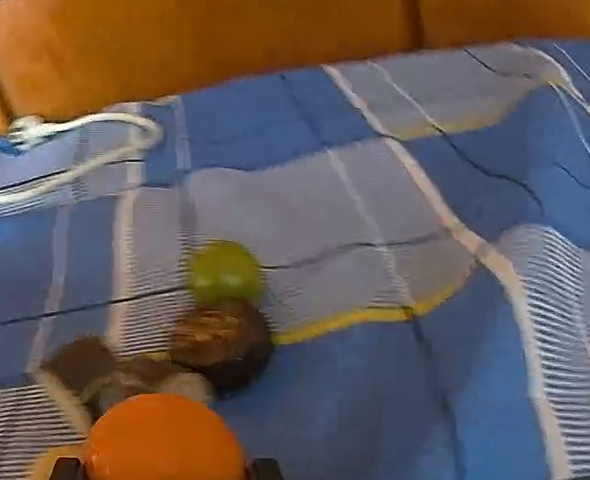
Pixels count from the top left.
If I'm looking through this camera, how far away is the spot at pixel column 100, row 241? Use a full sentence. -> From the viewpoint of this photo, the spot at pixel column 100, row 241 is 305 millimeters away.
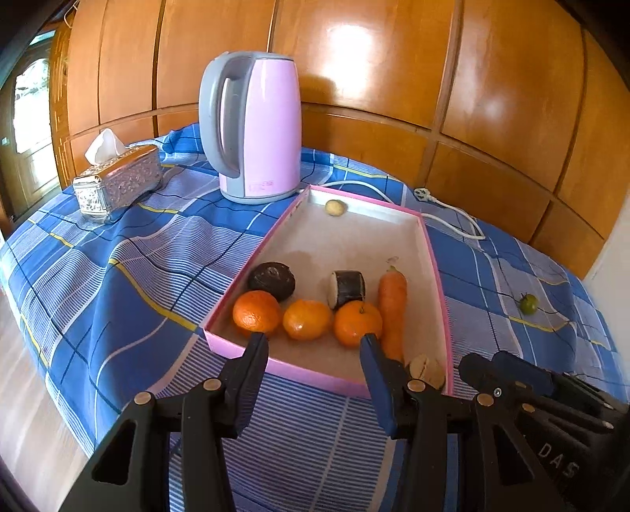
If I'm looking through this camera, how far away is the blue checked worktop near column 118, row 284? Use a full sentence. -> From the viewpoint of this photo, the blue checked worktop near column 118, row 284 is 184 millimeters away.
